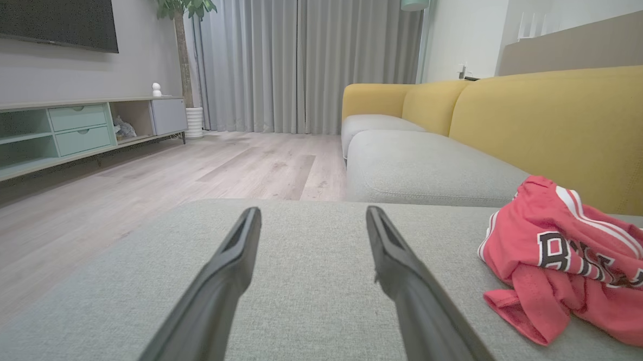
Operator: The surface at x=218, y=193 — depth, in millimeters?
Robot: It's roughly 1518 millimeters from the lens.
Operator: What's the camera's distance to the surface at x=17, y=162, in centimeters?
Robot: I'd say 138.2 centimeters.
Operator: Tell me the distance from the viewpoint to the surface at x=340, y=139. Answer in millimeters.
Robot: Approximately 3385 millimeters.
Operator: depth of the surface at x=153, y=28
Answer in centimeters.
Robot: It's about 271.4 centimeters away.
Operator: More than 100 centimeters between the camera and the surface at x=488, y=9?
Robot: Yes.
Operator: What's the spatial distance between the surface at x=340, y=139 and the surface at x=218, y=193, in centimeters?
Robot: Approximately 212.9 centimeters.
